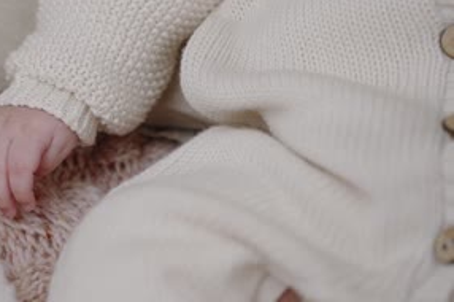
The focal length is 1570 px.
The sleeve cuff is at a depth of 89 centimeters.
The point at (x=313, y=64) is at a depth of 85 centimeters.
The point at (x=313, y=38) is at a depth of 86 centimeters.
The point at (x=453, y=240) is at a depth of 78 centimeters.
